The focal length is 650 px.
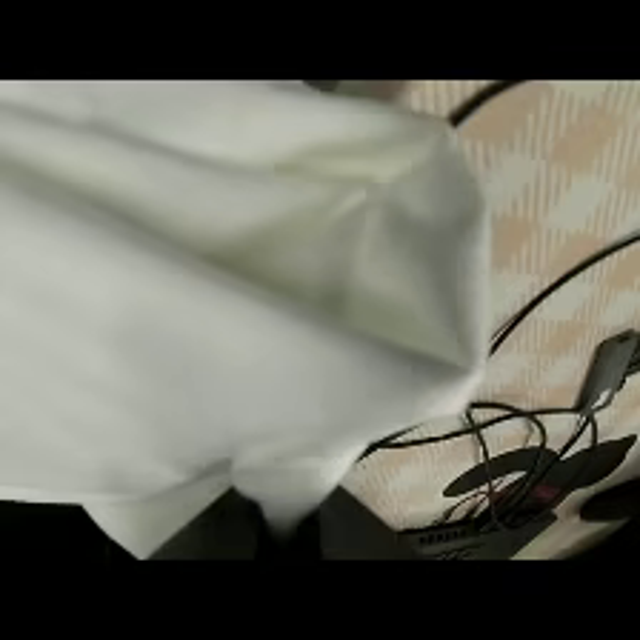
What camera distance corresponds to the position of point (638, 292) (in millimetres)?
499

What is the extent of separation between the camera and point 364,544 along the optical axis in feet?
0.453

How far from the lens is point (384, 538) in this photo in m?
0.145

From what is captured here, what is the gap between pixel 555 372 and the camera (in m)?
0.541

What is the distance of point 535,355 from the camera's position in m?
0.509

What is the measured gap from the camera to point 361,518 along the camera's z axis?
15.0 cm

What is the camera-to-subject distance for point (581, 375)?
0.560 metres

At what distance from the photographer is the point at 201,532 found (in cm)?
14.3

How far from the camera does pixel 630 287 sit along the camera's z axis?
48.9 centimetres
